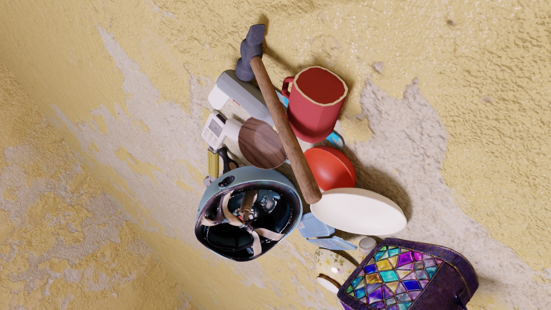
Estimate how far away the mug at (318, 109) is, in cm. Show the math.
Opposite edges: (314, 66), (314, 143)
Actual size parallel to the image plane: about 13.0 cm
Size in pixels = 143 - 66 = 77 px
Focal length: about 390 px
Depth = focal length * actual size / size in pixels = 390 * 13.0 / 77 = 65.8 cm
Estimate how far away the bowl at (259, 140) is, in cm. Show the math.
Opposite edges: (262, 120), (262, 168)
Actual size parallel to the image plane: about 10.3 cm
Size in pixels = 168 - 120 = 48 px
Depth = focal length * actual size / size in pixels = 390 * 10.3 / 48 = 83.7 cm
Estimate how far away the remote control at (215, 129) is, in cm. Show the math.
Opposite edges: (224, 117), (209, 149)
Actual size parallel to the image plane: about 9.1 cm
Size in pixels = sqrt((224 - 209)^2 + (149 - 117)^2) = 35 px
Depth = focal length * actual size / size in pixels = 390 * 9.1 / 35 = 101.4 cm
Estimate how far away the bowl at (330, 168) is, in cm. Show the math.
Opposite edges: (304, 151), (354, 187)
Actual size parallel to the image plane: about 12.0 cm
Size in pixels = sqrt((354 - 304)^2 + (187 - 151)^2) = 62 px
Depth = focal length * actual size / size in pixels = 390 * 12.0 / 62 = 75.5 cm
